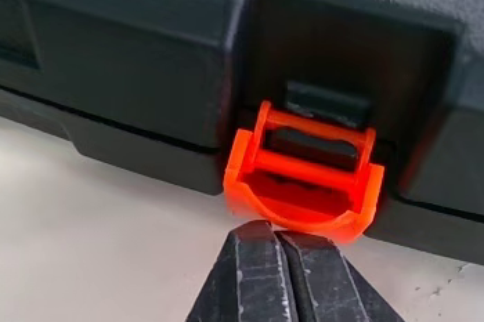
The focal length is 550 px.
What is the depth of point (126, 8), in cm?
9.0
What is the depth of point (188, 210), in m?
0.137
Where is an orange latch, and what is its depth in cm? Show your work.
Position in the image: (302, 170)
Endpoints: (230, 152), (380, 193)
Apparent span = √((380 - 230)² + (193 - 152)²) = 156 px
Physical span ≈ 2.7 cm
Distance = focal length × physical span / apparent span = 550 × 2.7 / 156 = 9.5 cm
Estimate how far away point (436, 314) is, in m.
0.129
